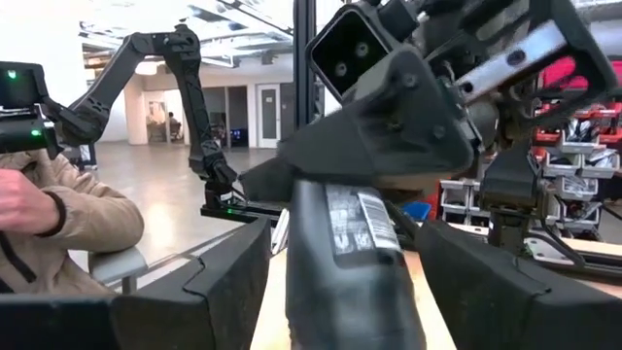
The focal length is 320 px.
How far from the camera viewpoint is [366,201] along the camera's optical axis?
11.3 cm

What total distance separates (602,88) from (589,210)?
7.114 ft

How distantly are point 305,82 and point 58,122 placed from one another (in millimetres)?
414

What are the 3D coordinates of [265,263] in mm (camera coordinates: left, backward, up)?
(14, -95, -26)

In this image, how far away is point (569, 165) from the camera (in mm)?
1702

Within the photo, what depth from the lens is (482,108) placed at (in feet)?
0.45

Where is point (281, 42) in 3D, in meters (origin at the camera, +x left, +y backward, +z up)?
(0.476, -4.762, 2.053)

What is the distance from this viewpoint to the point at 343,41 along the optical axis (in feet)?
0.60

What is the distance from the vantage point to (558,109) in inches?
4.83

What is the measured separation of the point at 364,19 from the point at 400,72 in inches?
2.40

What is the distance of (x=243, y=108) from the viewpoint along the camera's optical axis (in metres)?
5.00

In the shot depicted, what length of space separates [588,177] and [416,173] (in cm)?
213.0

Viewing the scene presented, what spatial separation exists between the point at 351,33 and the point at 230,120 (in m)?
5.09

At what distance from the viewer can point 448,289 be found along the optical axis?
0.08m

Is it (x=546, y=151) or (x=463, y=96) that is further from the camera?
(x=546, y=151)

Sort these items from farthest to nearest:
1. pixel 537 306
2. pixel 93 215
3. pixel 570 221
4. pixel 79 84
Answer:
pixel 79 84, pixel 570 221, pixel 93 215, pixel 537 306

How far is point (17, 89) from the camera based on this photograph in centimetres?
48.6

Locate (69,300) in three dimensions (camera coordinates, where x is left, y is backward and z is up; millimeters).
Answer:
(27, -34, -14)

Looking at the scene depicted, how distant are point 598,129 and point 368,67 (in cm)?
213.7

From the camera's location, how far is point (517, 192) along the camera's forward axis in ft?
1.50

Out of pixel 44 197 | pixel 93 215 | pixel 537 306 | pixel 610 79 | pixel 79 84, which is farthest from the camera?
pixel 79 84

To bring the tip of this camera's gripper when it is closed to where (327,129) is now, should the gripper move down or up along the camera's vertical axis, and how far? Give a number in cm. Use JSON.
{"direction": "up", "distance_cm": 3.6}

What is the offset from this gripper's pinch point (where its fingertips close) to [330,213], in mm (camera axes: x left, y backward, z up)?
(4, 0, 6)

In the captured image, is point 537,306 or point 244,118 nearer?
point 537,306

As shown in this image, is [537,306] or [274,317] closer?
[537,306]

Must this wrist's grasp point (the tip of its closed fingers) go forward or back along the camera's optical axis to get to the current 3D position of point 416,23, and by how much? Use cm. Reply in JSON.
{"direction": "forward", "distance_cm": 5.5}

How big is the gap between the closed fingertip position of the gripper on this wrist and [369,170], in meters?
0.02
